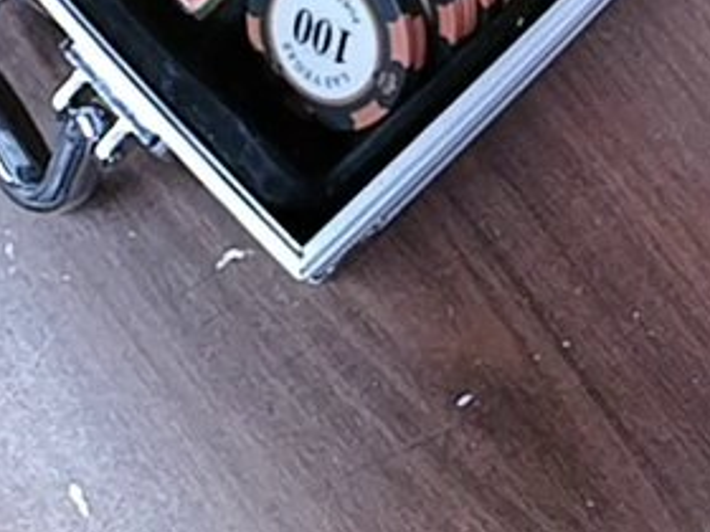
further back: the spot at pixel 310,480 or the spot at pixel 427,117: The spot at pixel 310,480
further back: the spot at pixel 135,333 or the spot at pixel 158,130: The spot at pixel 135,333
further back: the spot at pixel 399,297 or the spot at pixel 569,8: The spot at pixel 399,297
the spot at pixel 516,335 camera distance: 185 mm
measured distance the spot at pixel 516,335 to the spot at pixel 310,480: 55 mm
